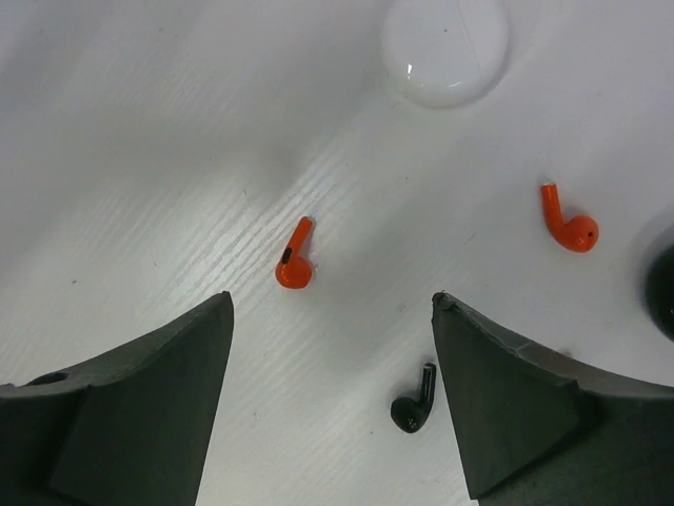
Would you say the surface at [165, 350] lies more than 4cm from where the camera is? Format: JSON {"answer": true}
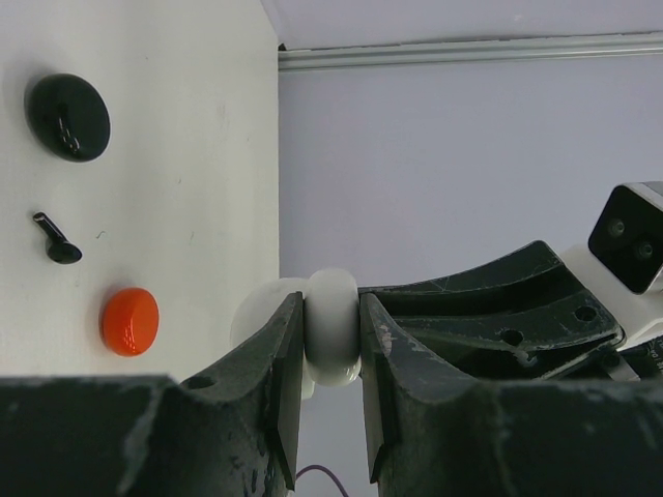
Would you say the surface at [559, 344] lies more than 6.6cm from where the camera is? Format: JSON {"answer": true}
